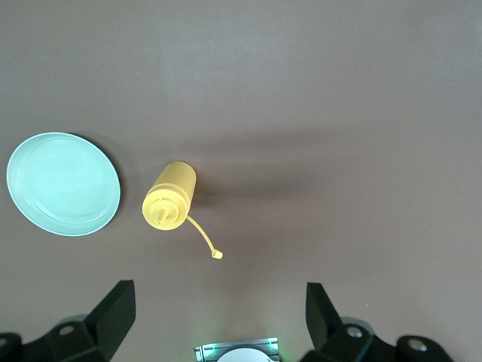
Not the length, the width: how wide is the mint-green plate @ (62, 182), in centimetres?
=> Around 19.6 centimetres, I'd say.
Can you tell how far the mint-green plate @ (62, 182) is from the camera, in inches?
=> The depth is 21.4 inches.
